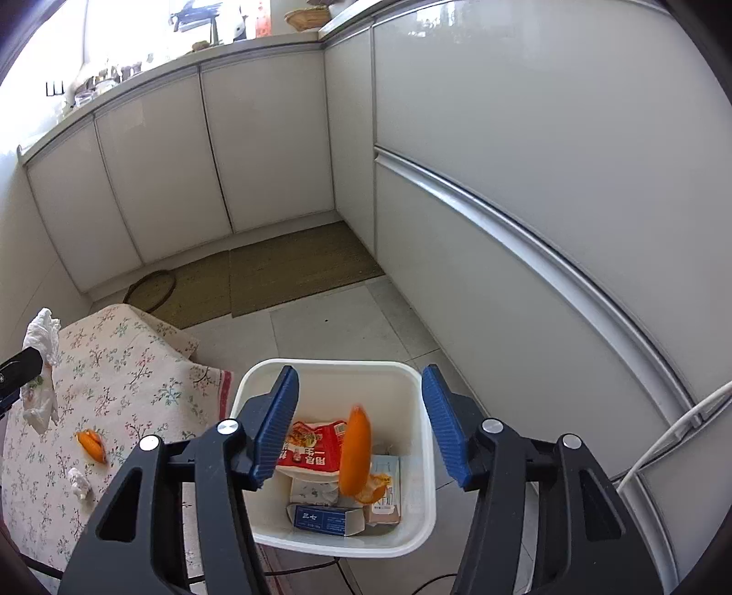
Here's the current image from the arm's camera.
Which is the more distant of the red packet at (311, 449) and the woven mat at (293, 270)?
the woven mat
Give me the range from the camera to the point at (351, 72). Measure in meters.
approximately 0.524 m
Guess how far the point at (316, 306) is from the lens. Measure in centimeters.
approximately 78.0 cm
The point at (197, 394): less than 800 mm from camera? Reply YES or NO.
YES
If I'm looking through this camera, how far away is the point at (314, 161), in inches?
approximately 34.9 in
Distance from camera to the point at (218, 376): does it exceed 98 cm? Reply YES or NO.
NO
